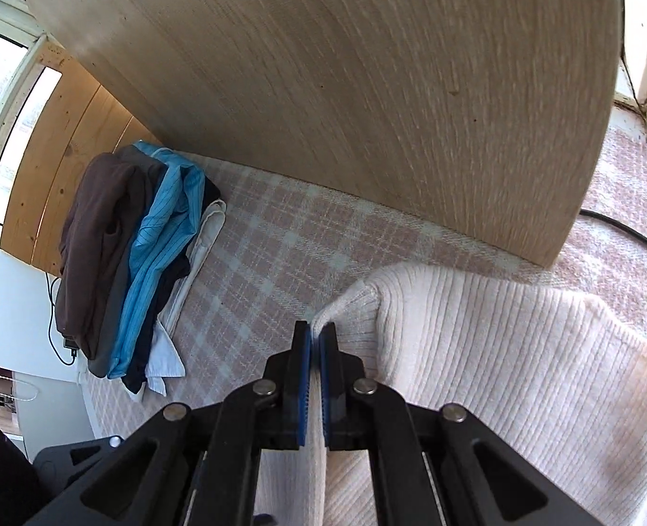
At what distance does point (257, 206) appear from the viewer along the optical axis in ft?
0.892

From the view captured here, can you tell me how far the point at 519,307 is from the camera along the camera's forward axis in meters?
0.129

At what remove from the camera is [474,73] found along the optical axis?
69 mm

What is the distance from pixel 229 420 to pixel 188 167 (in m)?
0.269

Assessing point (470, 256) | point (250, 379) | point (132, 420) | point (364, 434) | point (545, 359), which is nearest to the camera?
point (364, 434)

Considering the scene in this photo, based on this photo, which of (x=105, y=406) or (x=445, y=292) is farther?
(x=105, y=406)

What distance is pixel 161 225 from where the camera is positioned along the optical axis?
0.847 ft

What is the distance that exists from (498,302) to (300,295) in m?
0.138

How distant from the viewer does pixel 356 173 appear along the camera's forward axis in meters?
0.180

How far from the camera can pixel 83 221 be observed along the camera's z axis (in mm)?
236

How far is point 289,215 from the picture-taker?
24.5 centimetres

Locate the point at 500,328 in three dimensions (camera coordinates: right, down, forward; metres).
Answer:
(0.094, 0.035, 0.132)

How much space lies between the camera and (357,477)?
14.2cm

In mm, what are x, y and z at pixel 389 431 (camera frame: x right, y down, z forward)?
(16, 41, 61)

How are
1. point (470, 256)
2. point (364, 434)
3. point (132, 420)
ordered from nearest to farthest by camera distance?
point (364, 434) < point (470, 256) < point (132, 420)

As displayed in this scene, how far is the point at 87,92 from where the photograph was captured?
0.362 metres

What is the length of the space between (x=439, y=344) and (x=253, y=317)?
0.153 meters

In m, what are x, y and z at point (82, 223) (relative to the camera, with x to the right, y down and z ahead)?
(-0.263, -0.040, 0.235)

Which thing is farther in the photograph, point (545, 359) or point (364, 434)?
point (545, 359)

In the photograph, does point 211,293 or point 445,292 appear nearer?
point 445,292

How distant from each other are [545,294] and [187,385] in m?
0.321

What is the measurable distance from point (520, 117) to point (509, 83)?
14mm

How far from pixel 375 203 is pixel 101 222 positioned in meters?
0.271
